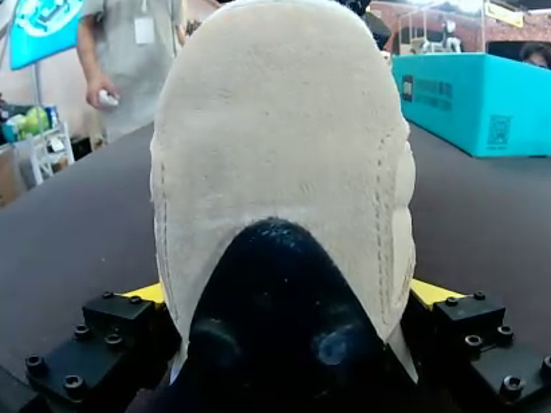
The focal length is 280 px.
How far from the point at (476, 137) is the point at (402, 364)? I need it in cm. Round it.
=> 35 cm
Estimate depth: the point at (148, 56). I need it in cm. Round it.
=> 79 cm
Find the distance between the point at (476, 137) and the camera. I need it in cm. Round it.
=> 30 cm
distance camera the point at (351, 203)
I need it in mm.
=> 59 mm
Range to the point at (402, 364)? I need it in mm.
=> 73 mm
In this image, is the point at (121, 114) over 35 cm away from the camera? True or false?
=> true
